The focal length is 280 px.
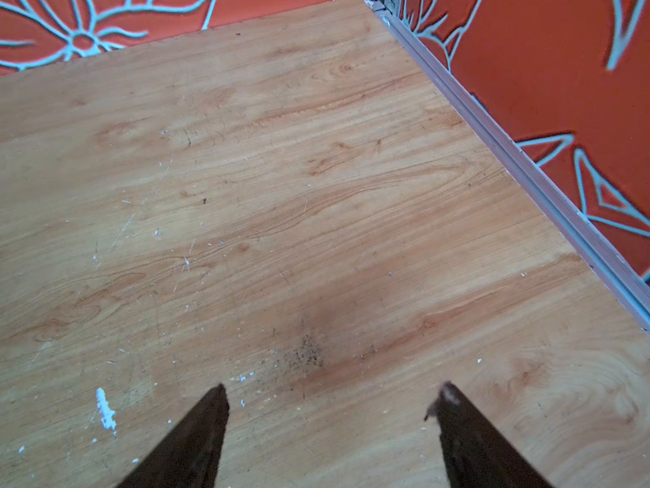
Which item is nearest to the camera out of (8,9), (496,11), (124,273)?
(124,273)

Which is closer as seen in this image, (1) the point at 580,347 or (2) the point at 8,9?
(1) the point at 580,347

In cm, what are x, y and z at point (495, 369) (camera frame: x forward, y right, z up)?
(19.7, 12.0, -8.2)

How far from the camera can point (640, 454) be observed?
0.173m

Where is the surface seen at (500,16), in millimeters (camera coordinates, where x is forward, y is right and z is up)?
(315, 203, 246)

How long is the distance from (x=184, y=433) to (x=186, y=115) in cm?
32.7

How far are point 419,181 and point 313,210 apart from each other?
0.350 ft

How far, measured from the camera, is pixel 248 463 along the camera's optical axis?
180 mm

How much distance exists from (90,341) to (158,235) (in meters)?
0.088

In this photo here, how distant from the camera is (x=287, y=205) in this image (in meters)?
0.263

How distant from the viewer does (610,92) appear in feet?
0.807

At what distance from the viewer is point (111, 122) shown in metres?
0.319

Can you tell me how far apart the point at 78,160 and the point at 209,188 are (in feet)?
0.481

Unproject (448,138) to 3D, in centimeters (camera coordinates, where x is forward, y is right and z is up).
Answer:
(29.4, 13.0, 10.4)

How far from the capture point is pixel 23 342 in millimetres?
217

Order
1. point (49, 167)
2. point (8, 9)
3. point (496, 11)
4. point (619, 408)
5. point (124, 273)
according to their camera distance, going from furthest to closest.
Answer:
point (8, 9) > point (496, 11) > point (49, 167) > point (124, 273) > point (619, 408)

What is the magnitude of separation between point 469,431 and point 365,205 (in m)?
0.203

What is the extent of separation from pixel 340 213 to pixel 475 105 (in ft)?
0.905

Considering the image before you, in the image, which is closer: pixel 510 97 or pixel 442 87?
pixel 510 97

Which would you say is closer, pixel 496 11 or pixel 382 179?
pixel 382 179

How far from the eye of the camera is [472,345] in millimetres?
204

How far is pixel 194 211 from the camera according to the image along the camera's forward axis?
0.866 ft

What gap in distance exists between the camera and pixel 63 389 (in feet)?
0.665
